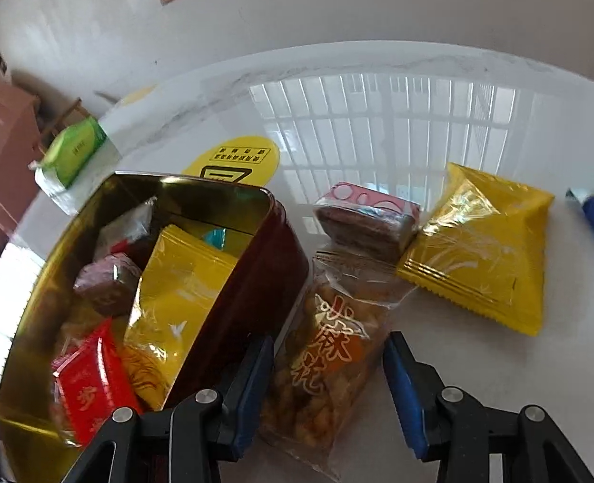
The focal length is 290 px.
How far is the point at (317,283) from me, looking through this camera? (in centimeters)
Depth: 13 cm.
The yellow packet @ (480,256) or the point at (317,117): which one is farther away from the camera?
Looks like the point at (317,117).
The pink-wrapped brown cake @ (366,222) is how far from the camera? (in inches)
The pink-wrapped brown cake @ (366,222) sits about 5 in away.
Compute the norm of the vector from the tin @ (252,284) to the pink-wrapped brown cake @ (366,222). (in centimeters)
It comes to 6 cm.
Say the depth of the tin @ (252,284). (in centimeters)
I'd say 10 cm.
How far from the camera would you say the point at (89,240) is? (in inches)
Approximately 7 in.
